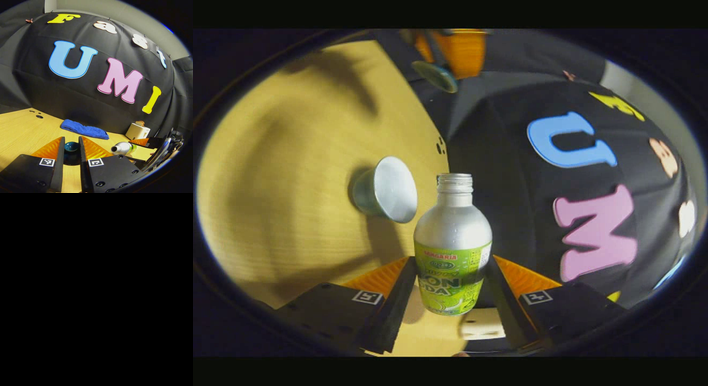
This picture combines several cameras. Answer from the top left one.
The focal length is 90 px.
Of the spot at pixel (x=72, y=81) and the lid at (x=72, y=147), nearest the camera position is the lid at (x=72, y=147).
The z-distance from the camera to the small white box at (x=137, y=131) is sixty-eight centimetres.
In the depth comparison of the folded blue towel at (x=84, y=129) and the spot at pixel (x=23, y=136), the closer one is the spot at pixel (x=23, y=136).
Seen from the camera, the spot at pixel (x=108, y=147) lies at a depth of forty-three centimetres.
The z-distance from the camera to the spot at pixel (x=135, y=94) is seventy-five centimetres.
